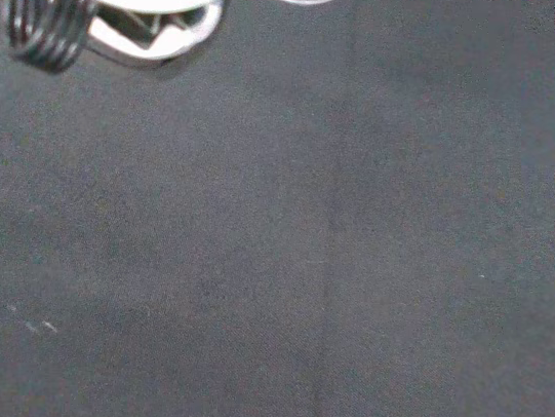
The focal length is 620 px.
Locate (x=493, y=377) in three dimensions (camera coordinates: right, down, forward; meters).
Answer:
(0.087, 0.068, 0.257)

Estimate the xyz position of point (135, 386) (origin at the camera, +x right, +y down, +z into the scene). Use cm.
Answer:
(-5.0, 6.3, 22.0)

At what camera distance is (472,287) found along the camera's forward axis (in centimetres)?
27.9

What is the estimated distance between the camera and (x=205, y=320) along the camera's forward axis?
239 mm

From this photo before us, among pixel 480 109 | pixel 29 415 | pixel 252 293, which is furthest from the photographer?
pixel 480 109

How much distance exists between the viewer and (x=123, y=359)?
224mm

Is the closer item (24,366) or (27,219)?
(24,366)

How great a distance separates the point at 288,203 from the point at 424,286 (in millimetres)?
69

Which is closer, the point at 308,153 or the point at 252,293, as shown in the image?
the point at 252,293

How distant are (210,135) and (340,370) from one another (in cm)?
12.1

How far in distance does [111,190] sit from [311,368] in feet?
0.358

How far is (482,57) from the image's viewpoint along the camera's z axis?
37.0 cm

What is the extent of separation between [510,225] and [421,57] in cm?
11.2

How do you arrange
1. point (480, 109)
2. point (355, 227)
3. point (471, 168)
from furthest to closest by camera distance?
point (480, 109) > point (471, 168) > point (355, 227)

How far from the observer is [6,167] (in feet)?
0.833

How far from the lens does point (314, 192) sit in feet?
0.939

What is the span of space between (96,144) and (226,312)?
94mm

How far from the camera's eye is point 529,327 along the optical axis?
0.903ft

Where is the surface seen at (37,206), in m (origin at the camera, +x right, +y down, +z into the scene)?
(-0.095, -0.001, 0.248)

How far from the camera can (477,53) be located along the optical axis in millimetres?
371

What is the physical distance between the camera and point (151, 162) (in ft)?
0.895

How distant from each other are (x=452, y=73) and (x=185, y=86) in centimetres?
15.3
